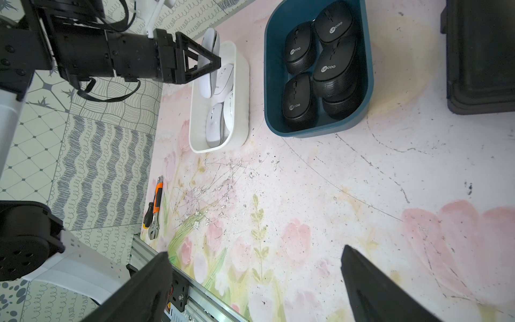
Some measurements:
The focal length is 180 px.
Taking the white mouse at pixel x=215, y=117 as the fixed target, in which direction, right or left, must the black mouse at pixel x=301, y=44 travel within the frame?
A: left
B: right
A
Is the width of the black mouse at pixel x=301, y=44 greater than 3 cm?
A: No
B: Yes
B
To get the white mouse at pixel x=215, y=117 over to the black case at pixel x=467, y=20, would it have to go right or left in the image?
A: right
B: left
A
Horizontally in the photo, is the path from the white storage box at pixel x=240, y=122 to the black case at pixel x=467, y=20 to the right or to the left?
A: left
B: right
B
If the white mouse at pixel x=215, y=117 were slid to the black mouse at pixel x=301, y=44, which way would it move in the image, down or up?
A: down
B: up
B
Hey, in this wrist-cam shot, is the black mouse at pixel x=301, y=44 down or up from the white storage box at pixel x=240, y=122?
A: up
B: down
A
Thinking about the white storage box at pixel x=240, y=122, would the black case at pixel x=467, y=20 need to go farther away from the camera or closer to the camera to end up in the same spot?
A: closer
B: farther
B
